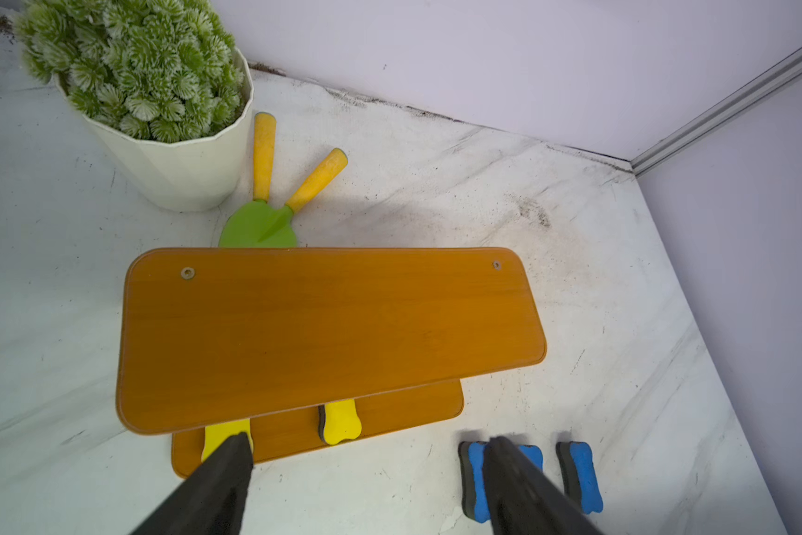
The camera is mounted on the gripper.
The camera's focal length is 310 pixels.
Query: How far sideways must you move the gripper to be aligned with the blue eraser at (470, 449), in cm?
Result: 10.8cm right
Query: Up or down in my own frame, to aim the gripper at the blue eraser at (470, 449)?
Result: Down
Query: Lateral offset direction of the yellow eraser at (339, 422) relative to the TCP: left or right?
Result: Left
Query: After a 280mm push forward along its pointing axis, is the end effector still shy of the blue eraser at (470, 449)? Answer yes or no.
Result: No
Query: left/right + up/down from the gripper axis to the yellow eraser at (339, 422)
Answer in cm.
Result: 3.0cm left; 16.2cm down
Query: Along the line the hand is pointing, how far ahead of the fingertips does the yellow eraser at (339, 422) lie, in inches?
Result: 5.7in
